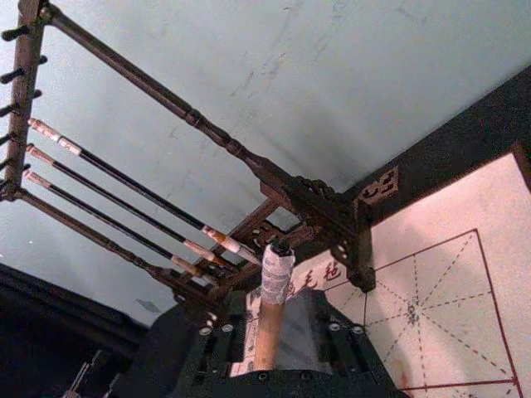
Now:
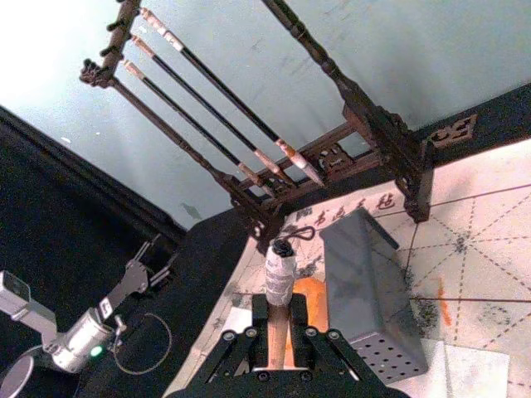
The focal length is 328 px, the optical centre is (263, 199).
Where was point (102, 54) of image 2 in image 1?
[0, 168]
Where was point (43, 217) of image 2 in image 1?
out of view
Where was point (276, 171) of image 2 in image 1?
[212, 258]
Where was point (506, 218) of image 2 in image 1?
[449, 276]
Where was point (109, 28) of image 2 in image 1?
[0, 142]
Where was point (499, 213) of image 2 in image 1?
[441, 271]
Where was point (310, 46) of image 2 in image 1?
[210, 131]
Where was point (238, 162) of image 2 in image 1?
[170, 256]
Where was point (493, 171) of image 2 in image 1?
[425, 223]
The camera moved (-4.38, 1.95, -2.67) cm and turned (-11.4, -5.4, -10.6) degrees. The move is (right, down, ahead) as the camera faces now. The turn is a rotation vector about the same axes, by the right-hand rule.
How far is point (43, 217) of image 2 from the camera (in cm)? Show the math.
Same point in image 1: out of view, so can't triangulate
Depth ≈ 92.5 cm
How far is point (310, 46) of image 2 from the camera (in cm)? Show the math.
Same point in image 1: (210, 131)
Lens distortion: small
Corrected for the turn = (210, 131) rotated by (11.4, 5.4, 10.6) degrees = (259, 54)
Parallax in x = 259 - 310 = -51 px
Pixels from centre = 259 - 263 = -4 px
Depth = (focal length × move right - pixels from centre × move ahead) / parallax = (328 × (-4.38) - (-4) × (-2.67)) / (-51) = (-1436.64 - 10.68) / (-51) = -1447.32 / (-51) = 28.4 cm
